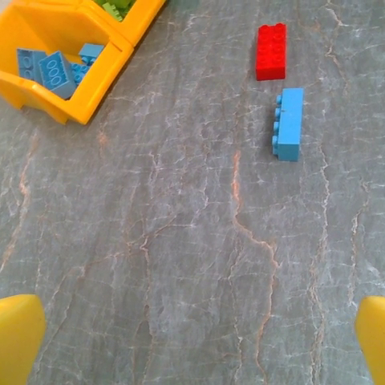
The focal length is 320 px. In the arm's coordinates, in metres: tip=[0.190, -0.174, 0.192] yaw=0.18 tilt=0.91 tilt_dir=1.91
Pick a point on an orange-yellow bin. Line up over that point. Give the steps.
Orange-yellow bin: pixel (46, 96)
Spot straight below the gripper: (251, 330)
Error right in the picture ~ -0.195 m
Error up in the picture ~ 0.235 m
Picture right, in the arm's axes = (cos(yaw), sin(yaw)) = (cos(0.18), sin(0.18)) = (0.984, 0.179)
Picture up, in the arm's axes = (-sin(yaw), cos(yaw)) = (-0.179, 0.984)
Move = error right * picture right + error up * picture up = -0.195 * (0.984, 0.179) + 0.235 * (-0.179, 0.984) = (-0.234, 0.196) m
New position = tip + move = (0.190, -0.174) + (-0.234, 0.196) = (-0.044, 0.022) m
Length of the move = sqrt((-0.234)**2 + 0.196**2) = 0.305 m
Lined up before moving (within 0.02 m)? 0.305 >= 0.02, so no
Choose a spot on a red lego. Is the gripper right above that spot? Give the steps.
Red lego: pixel (270, 50)
Spot straight below the gripper: (251, 330)
Error right in the picture ~ 0.047 m
Error up in the picture ~ 0.282 m
Picture right, in the arm's axes = (cos(yaw), sin(yaw)) = (cos(0.18), sin(0.18)) = (0.984, 0.179)
Picture up, in the arm's axes = (-sin(yaw), cos(yaw)) = (-0.179, 0.984)
Move = error right * picture right + error up * picture up = 0.047 * (0.984, 0.179) + 0.282 * (-0.179, 0.984) = (-0.004, 0.286) m
New position = tip + move = (0.190, -0.174) + (-0.004, 0.286) = (0.186, 0.112) m
Length of the move = sqrt((-0.004)**2 + 0.286**2) = 0.286 m
Lined up (within 0.02 m)? 0.286 >= 0.02, so no
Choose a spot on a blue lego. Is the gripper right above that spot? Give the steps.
Blue lego: pixel (288, 123)
Spot straight below the gripper: (251, 330)
Error right in the picture ~ 0.052 m
Error up in the picture ~ 0.174 m
Picture right, in the arm's axes = (cos(yaw), sin(yaw)) = (cos(0.18), sin(0.18)) = (0.984, 0.179)
Picture up, in the arm's axes = (-sin(yaw), cos(yaw)) = (-0.179, 0.984)
Move = error right * picture right + error up * picture up = 0.052 * (0.984, 0.179) + 0.174 * (-0.179, 0.984) = (0.020, 0.181) m
New position = tip + move = (0.190, -0.174) + (0.020, 0.181) = (0.210, 0.007) m
Length of the move = sqrt(0.020**2 + 0.181**2) = 0.182 m
Lined up (within 0.02 m)? 0.182 >= 0.02, so no
